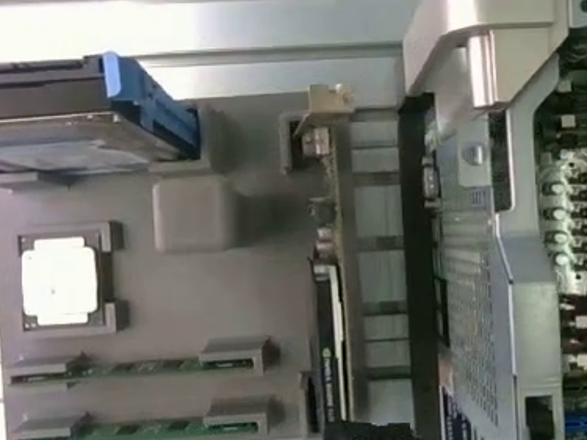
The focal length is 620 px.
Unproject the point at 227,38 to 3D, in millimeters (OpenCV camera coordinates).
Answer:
(-40, -113, 386)

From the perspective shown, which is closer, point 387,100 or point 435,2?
point 435,2

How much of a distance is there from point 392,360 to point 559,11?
232mm

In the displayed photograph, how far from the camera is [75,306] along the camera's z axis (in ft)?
1.201

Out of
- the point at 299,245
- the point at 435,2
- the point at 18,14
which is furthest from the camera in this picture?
the point at 18,14

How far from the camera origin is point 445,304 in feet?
1.071

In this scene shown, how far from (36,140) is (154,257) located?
0.418 feet

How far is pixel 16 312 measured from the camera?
1.253 ft

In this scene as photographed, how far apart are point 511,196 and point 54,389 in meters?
0.291

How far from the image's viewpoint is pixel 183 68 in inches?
15.25

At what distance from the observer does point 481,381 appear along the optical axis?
0.256 meters

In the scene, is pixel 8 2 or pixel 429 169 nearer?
pixel 429 169

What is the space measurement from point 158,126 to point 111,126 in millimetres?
35

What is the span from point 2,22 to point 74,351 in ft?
0.681

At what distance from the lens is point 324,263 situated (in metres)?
0.303

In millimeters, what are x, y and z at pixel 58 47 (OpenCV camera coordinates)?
(-145, -107, 393)

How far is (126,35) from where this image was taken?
0.391 m

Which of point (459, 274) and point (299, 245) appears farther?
point (299, 245)

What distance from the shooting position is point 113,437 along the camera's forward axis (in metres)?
0.362

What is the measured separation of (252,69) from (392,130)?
0.309ft

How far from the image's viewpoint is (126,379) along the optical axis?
0.375m

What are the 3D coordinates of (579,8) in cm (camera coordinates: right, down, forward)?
(10.2, -7.5, 20.9)

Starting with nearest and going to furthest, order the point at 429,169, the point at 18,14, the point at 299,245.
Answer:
the point at 429,169, the point at 299,245, the point at 18,14
